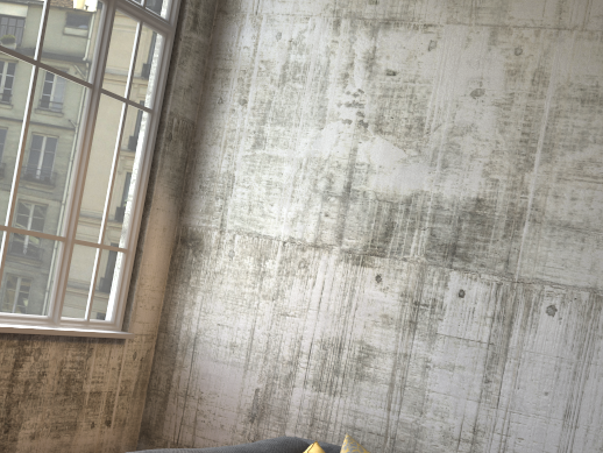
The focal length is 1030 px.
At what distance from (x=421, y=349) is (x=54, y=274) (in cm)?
255

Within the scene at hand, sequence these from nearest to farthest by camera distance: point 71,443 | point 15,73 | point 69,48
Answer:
point 15,73 < point 69,48 < point 71,443

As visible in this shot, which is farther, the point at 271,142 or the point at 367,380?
the point at 271,142

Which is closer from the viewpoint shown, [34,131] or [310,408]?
[34,131]

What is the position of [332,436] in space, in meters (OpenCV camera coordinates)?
(0.22, 1.49, 7.28)

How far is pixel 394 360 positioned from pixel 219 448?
3.14 meters

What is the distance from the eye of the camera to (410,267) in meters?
7.21

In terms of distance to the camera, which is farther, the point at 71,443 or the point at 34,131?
the point at 71,443

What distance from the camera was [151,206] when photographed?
7.66m

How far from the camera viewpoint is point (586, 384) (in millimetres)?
6650

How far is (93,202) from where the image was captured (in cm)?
712

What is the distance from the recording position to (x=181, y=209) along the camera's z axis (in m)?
8.01

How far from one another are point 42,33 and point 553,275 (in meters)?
3.59

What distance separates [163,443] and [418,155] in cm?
290

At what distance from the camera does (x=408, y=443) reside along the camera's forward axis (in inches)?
278

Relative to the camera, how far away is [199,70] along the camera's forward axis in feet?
26.3

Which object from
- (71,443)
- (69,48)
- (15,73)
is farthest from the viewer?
(71,443)

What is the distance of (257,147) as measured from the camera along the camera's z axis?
7811mm

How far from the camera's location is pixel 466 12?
729 centimetres

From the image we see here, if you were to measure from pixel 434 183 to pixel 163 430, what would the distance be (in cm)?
278

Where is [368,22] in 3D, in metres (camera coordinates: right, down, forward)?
(0.47, -1.45, 7.58)

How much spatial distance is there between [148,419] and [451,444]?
94.6 inches

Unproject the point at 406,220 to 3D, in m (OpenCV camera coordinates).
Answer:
(0.73, -0.04, 7.27)
